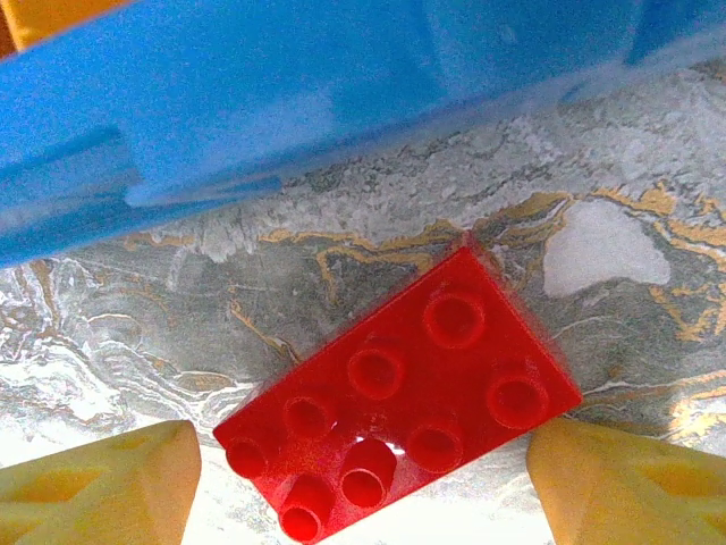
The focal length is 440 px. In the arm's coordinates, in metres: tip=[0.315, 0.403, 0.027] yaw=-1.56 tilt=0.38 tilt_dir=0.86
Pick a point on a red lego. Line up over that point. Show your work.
Red lego: at (403, 426)
Where the gripper would land: (369, 440)
Gap right in the image: about 0.010 m
Gap up in the image: about 0.010 m
Image right, in the arm's axes = (cos(yaw), sin(yaw)) = (cos(-1.56), sin(-1.56)) = (0.011, -1.000)
Image up, in the arm's axes = (-sin(yaw), cos(yaw)) = (1.000, 0.011)
Move = gap right * image right + gap up * image up = 0.010 * (0.011, -1.000) + 0.010 * (1.000, 0.011) = (0.010, -0.010) m
New position = tip + move = (0.315, 0.403) + (0.010, -0.010) = (0.325, 0.393) m
Length of the move = sqrt(0.010^2 + (-0.010)^2) = 0.014 m
Lined up before moving (within 0.02 m)? 0.014 < 0.02, so yes
